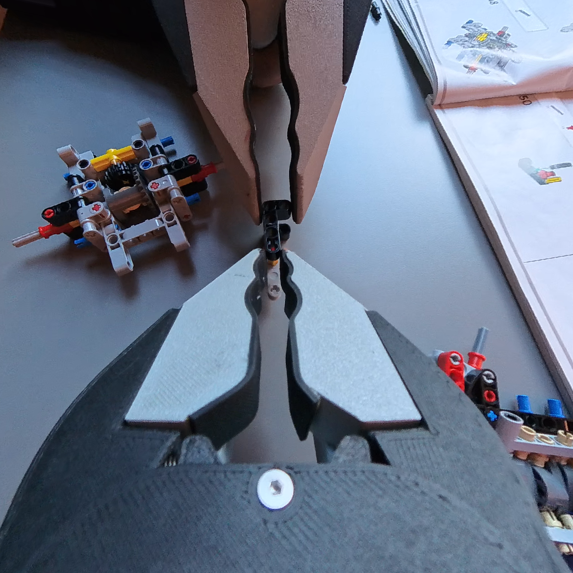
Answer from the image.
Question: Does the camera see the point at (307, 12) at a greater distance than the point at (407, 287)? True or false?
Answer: false

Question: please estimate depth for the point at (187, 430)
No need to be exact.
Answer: Roughly 6 centimeters from the viewpoint.

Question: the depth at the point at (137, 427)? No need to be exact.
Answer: The point at (137, 427) sits about 6 centimeters away.

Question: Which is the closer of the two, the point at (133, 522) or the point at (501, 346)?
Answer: The point at (133, 522), it seems.

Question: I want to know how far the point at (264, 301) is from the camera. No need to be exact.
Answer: 17 centimeters or so.

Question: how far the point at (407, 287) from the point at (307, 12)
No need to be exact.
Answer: About 14 centimeters apart.

